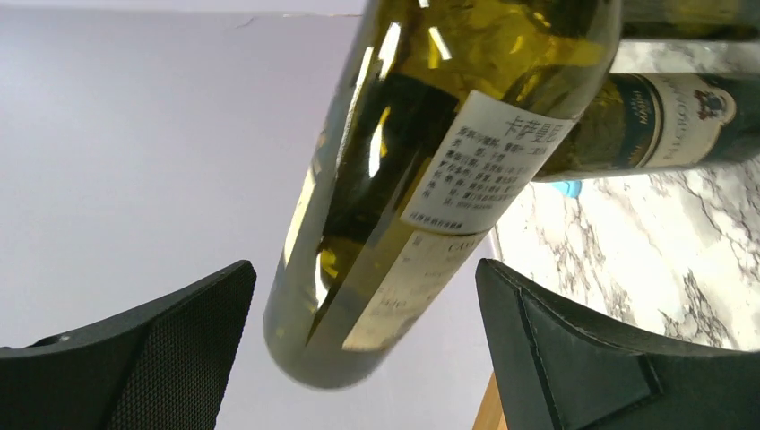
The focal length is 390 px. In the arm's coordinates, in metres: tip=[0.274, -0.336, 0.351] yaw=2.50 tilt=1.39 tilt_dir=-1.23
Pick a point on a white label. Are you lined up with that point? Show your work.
White label: at (502, 139)
Spot straight below the gripper: (364, 268)
Gap right in the image ≈ 0.039 m
Gap up in the image ≈ 0.052 m
Image right, in the arm's axes = (cos(yaw), sin(yaw)) = (cos(2.50), sin(2.50)) = (-0.801, 0.598)
Image up, in the arm's axes = (-sin(yaw), cos(yaw)) = (-0.598, -0.801)
Move = gap right × image right + gap up × image up = 0.039 × (-0.801, 0.598) + 0.052 × (-0.598, -0.801) = (-0.062, -0.018) m
Goal = tip + move = (0.274, -0.336) + (-0.062, -0.018) = (0.212, -0.354) m
Length of the move = √((-0.062)² + (-0.018)²) = 0.065 m
Lined up (within 0.02 m)? 0.065 ≥ 0.02, so no
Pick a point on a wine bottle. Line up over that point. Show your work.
Wine bottle: at (679, 20)
Spot straight below the gripper: (364, 268)
Gap right in the image ≈ -0.073 m, after correcting for the viewing angle (in raw pixels, the point is right of the landing spot)
Gap up in the image ≈ 0.110 m
Image right, in the arm's axes = (cos(yaw), sin(yaw)) = (cos(2.50), sin(2.50)) = (-0.801, 0.598)
Image up, in the arm's axes = (-sin(yaw), cos(yaw)) = (-0.598, -0.801)
Move = gap right × image right + gap up × image up = -0.073 × (-0.801, 0.598) + 0.110 × (-0.598, -0.801) = (-0.007, -0.132) m
Goal = tip + move = (0.274, -0.336) + (-0.007, -0.132) = (0.267, -0.468) m
Length of the move = √((-0.007)² + (-0.132)²) = 0.132 m
Lined up before moving (within 0.02 m)? 0.132 ≥ 0.02, so no
